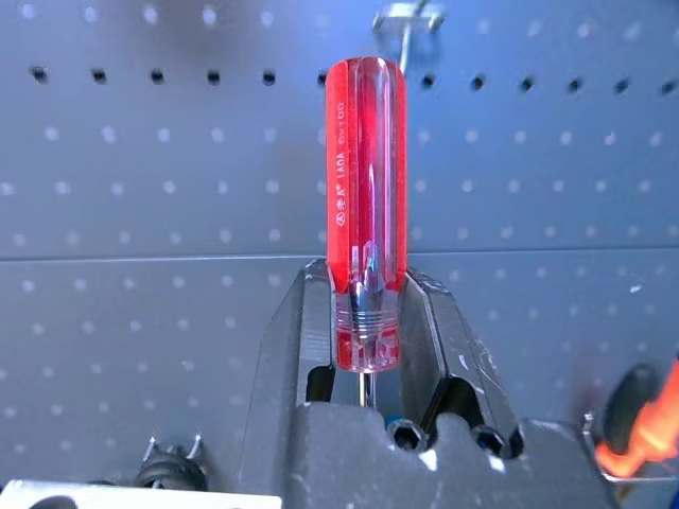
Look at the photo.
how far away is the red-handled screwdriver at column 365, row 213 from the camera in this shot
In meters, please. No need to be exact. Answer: 0.12 meters
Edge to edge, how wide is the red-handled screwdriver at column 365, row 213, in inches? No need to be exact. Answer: 1 inch
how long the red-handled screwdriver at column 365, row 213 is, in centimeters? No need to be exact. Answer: 9 centimeters
